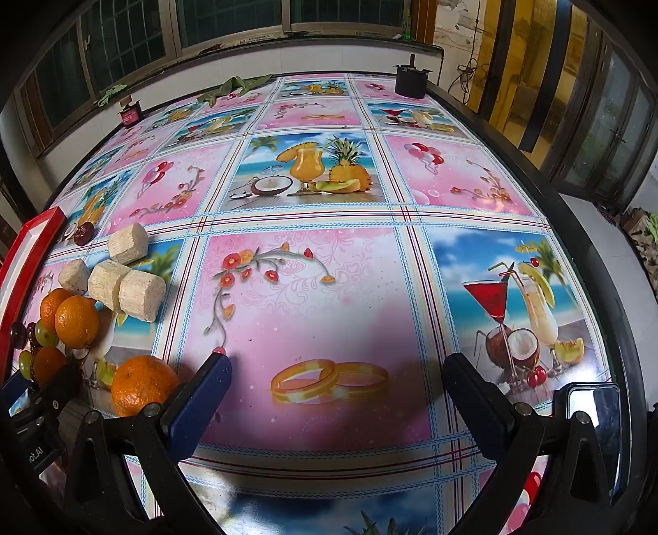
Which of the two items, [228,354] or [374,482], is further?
[228,354]

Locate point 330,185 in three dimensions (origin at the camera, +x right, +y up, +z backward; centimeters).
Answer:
(-0.4, 7.5, -18.4)

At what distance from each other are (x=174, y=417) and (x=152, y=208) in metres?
0.198

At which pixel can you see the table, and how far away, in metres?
[329, 288], 0.135 metres

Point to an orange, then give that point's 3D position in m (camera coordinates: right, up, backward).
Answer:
(142, 384), at (-0.079, -0.041, -0.075)

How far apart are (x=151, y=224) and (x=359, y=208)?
0.170 meters

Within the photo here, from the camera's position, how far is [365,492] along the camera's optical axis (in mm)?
79

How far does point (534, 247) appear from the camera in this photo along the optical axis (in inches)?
6.10

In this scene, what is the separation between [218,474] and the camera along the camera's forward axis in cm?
8.0

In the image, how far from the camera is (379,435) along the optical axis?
3.68 inches

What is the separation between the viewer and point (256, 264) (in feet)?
0.470

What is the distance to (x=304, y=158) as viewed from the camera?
0.685ft

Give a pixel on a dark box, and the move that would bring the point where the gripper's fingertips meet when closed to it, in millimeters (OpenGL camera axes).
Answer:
(410,82), offset (132, 393, -201)

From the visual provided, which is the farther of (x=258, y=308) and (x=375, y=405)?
(x=258, y=308)

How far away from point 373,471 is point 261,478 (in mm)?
48

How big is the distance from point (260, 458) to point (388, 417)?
0.194 ft

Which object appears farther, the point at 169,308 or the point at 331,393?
the point at 169,308

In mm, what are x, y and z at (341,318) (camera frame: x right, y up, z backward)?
(3, -17, -126)

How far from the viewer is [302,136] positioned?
9.24 inches

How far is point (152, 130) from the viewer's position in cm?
31.8
